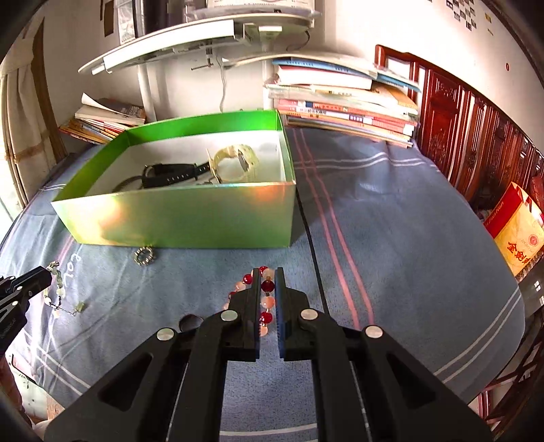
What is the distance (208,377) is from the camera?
43mm

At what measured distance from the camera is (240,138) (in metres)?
0.32

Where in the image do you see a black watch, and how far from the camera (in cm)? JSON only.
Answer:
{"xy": [169, 174], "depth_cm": 26.0}

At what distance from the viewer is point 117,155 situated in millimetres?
272

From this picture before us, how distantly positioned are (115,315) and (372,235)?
268 millimetres

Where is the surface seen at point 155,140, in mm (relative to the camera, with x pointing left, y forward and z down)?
(196, 305, -140)

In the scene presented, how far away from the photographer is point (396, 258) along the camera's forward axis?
18.1cm

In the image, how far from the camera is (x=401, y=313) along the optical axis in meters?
0.14

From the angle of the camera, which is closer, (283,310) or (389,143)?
(283,310)

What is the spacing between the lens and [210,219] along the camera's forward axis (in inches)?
6.54

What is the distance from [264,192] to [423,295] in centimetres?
17.4

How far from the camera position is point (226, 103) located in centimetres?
54.9

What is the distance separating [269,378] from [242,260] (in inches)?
4.14

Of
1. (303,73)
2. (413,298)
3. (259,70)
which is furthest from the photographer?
(259,70)

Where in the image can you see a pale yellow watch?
(237, 163)

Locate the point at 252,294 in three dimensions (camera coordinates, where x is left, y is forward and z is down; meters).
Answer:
(0.007, 0.090, 0.033)

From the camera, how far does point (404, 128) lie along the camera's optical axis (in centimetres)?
34.2

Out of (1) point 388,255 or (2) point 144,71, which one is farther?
(2) point 144,71

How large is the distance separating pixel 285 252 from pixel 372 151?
0.25 m
